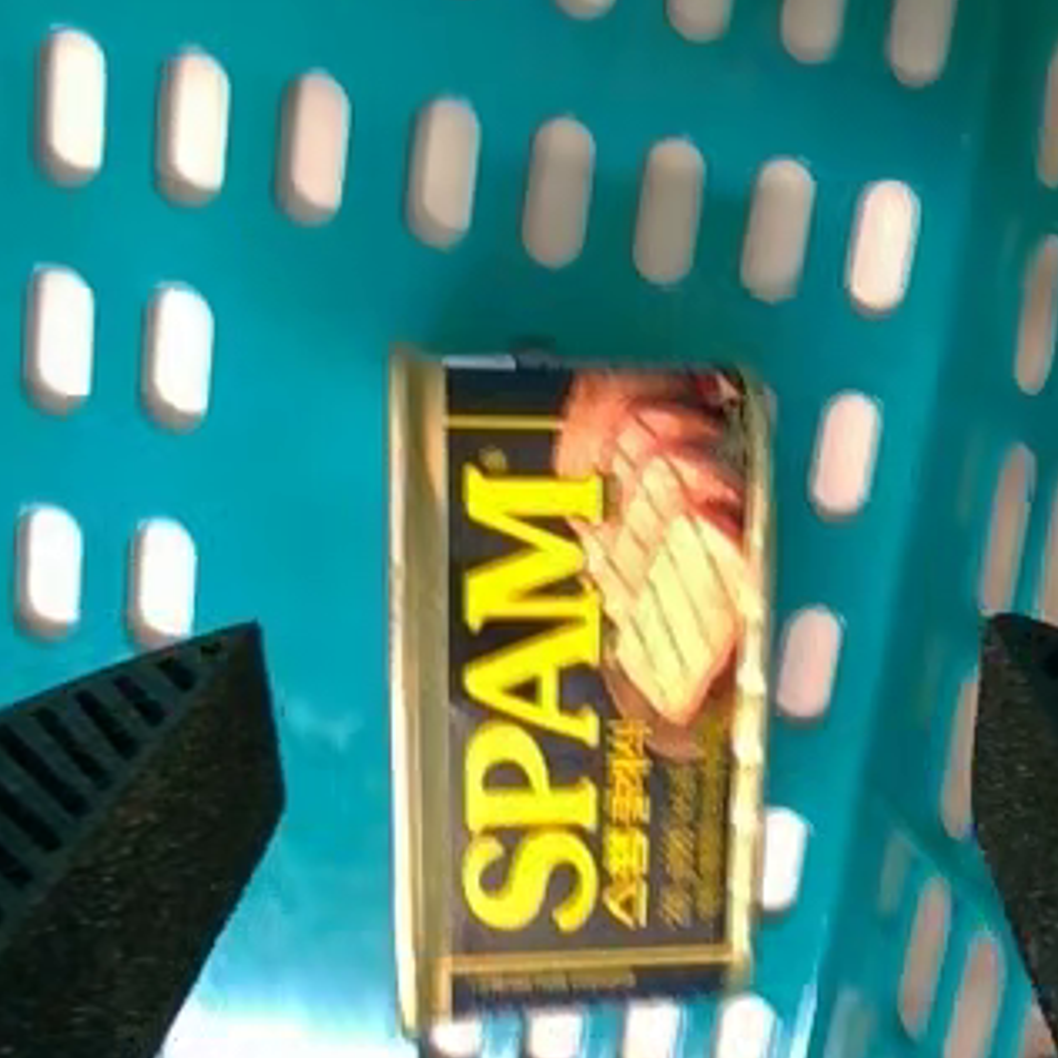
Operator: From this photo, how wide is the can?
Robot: 4.6 cm
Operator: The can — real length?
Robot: 8.3 cm
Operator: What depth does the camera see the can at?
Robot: 16.6 cm
